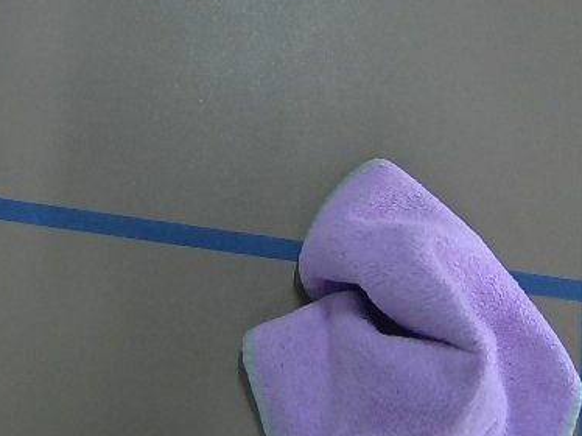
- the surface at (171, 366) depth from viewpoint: 32cm.
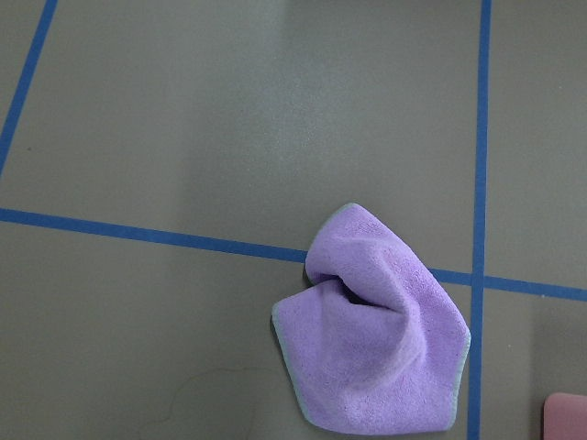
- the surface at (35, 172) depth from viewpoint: 34cm.
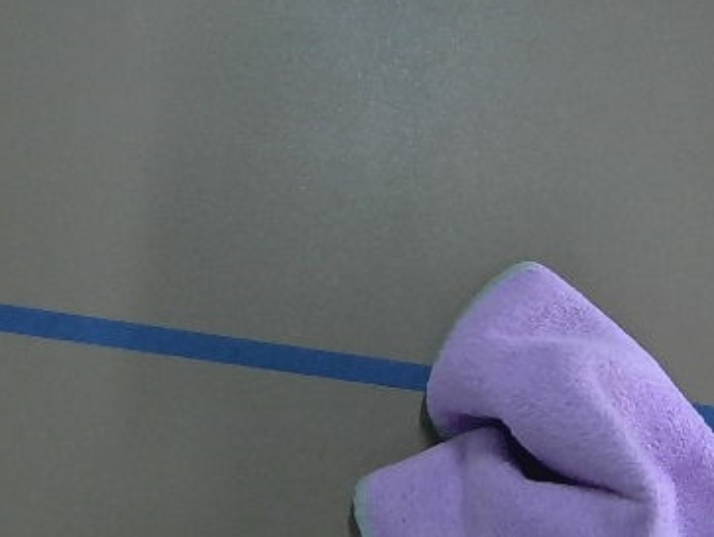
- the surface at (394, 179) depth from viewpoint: 35cm.
